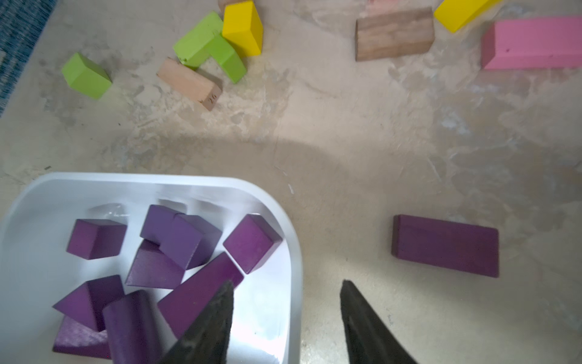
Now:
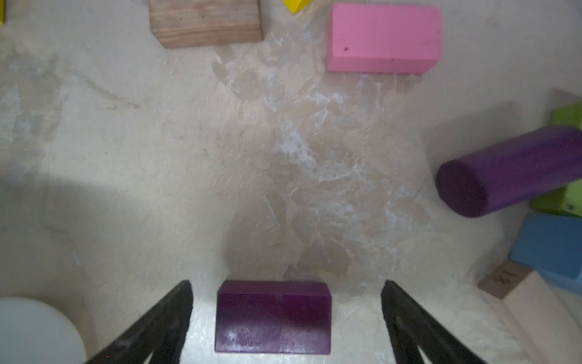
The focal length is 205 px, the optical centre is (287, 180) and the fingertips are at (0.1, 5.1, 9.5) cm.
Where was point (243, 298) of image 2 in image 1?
[417, 227]
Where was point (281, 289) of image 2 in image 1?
[450, 225]
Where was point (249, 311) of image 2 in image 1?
[422, 236]
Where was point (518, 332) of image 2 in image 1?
out of view
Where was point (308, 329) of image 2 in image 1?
[477, 255]
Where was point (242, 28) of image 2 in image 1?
[419, 43]
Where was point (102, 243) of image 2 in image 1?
[308, 181]
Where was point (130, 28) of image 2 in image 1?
[333, 51]
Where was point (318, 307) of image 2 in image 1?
[487, 239]
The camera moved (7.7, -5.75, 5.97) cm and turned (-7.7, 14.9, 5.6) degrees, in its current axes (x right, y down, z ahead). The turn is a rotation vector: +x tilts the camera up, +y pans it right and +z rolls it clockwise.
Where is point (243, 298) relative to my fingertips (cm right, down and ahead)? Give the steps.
In image 1: (417, 227)
Lens distortion: small
Without the rotation = (417, 227) rotated by (7.7, -14.9, -5.6) degrees = (352, 186)
Disparity in y = 186 - 298 = -112 px
Pixels from centre = 186 - 180 = 6 px
Depth = (focal length · move down - pixels from centre · move ahead) / disparity = (205 · (-5.75) - 6 · 5.97) / (-112) = (-1178.75 - 35.82) / (-112) = -1214.57 / (-112) = 10.8 cm
Right of the camera ≈ -2.4 cm
Down from the camera ≈ 5.8 cm
Offset = (right, down, depth) - fingertips = (-2.4, 5.8, 10.8) - (0.1, 5.1, 9.5) = (-2.5, 0.7, 1.3) cm
Between the fingers? maybe
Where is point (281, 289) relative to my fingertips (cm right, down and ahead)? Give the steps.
In image 1: (450, 225)
Lens distortion: small
Without the rotation = (450, 225) rotated by (7.7, -14.9, -5.6) degrees = (377, 181)
Disparity in y = 181 - 289 = -108 px
Pixels from centre = 181 - 180 = 1 px
Depth = (focal length · move down - pixels from centre · move ahead) / disparity = (205 · (-5.75) - 1 · 5.97) / (-108) = (-1178.75 - 5.97) / (-108) = -1184.72 / (-108) = 11.0 cm
Right of the camera ≈ -0.3 cm
Down from the camera ≈ 5.5 cm
Offset = (right, down, depth) - fingertips = (-0.3, 5.5, 11.0) - (0.1, 5.1, 9.5) = (-0.4, 0.4, 1.5) cm
Between the fingers? maybe
